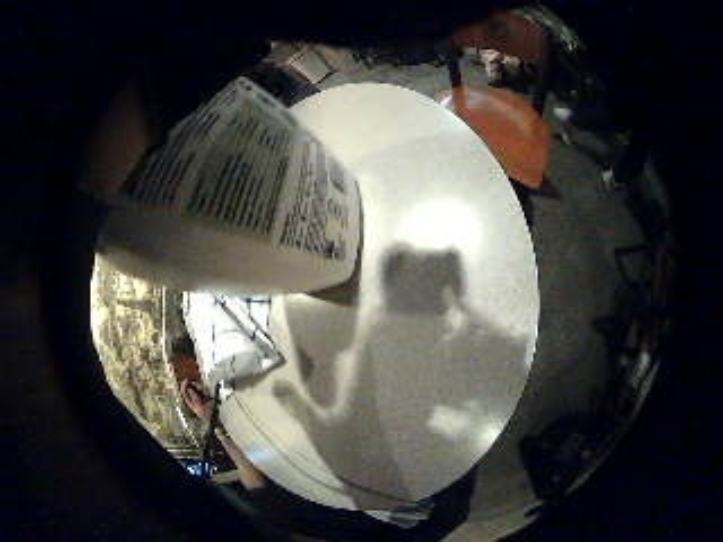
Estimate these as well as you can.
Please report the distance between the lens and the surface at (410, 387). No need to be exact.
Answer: approximately 3 in
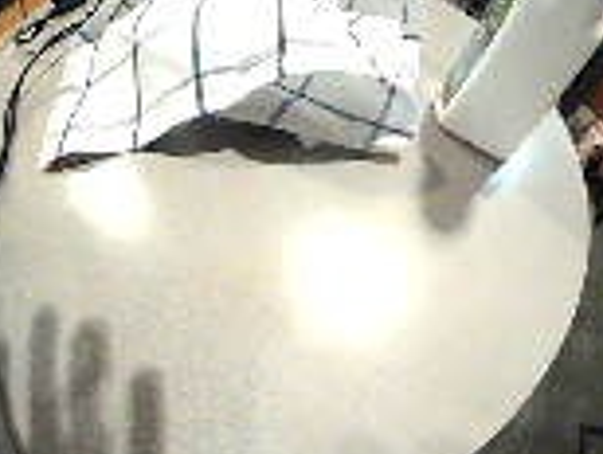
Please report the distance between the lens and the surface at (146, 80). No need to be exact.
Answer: approximately 7 in
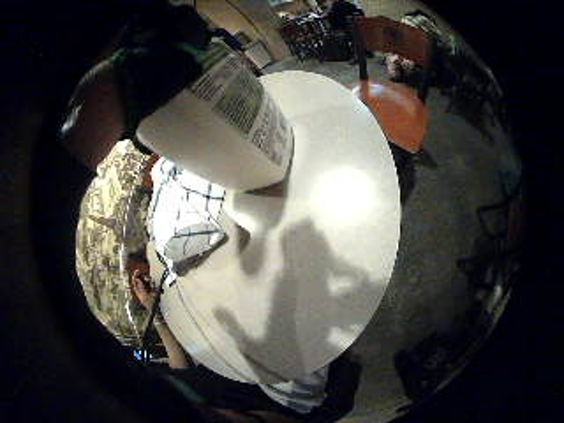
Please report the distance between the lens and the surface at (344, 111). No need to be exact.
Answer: approximately 5 in
